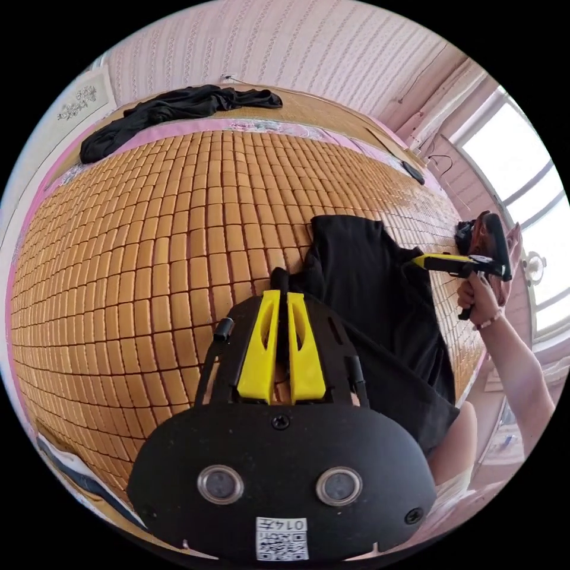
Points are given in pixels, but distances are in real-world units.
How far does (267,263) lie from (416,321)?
26.9 cm

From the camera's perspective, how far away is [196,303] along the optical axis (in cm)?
17.1

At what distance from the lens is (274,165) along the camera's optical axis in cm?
28.0

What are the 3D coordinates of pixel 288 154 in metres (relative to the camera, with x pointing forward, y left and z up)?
(0.308, -0.004, 0.314)

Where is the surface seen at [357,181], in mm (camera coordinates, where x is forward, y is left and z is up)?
(344, -177, 274)

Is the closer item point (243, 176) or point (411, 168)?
point (243, 176)

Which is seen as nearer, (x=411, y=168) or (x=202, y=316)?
(x=202, y=316)

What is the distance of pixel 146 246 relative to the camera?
170mm

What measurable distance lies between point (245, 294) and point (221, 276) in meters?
0.036

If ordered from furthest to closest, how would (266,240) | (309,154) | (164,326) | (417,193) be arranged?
(417,193)
(309,154)
(266,240)
(164,326)

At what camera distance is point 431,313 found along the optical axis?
24.2cm

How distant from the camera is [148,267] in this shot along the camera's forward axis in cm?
16.5

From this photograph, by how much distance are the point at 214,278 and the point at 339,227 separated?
203 mm

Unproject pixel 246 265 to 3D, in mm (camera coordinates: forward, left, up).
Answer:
(200, 50, 32)

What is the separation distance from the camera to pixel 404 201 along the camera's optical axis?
40.5 centimetres

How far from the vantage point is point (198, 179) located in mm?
221

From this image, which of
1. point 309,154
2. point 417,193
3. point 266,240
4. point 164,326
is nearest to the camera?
point 164,326

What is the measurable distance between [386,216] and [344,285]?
24.9 centimetres

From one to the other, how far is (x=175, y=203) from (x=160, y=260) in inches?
3.95

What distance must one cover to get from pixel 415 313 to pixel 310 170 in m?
0.356

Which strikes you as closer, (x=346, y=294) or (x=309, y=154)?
(x=346, y=294)

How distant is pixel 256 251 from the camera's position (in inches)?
8.26

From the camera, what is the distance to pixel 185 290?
17.1cm
